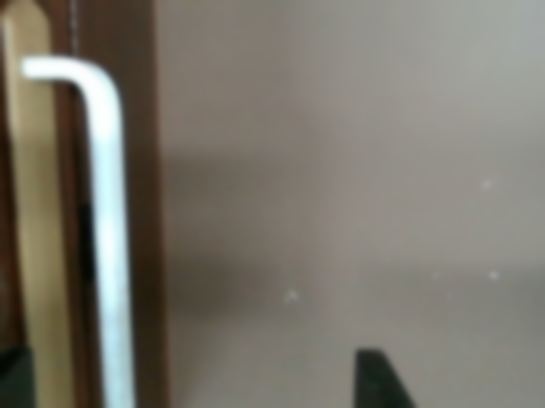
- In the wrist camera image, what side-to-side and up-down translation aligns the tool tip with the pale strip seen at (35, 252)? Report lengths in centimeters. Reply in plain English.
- Aiming the tool tip at the pale strip seen at (35, 252) without moving forward requires 6.1 cm to the left and 2.9 cm up.
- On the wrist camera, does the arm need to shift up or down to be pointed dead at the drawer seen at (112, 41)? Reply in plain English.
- In image space, the end effector points at the drawer seen at (112, 41) after moving up.
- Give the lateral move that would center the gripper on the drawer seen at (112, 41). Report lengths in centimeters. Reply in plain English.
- The horizontal offset in the image from the tool tip to the drawer seen at (112, 41) is 4.7 cm to the left.
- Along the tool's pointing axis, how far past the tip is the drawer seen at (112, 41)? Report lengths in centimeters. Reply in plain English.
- The forward offset of the drawer seen at (112, 41) from the gripper's fingertips along the gripper's pointing direction is 11.6 cm.
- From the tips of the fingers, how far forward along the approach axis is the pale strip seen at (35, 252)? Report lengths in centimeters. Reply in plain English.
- Looking down the gripper's axis, the fingertips are behind the pale strip seen at (35, 252) by 4.0 cm.
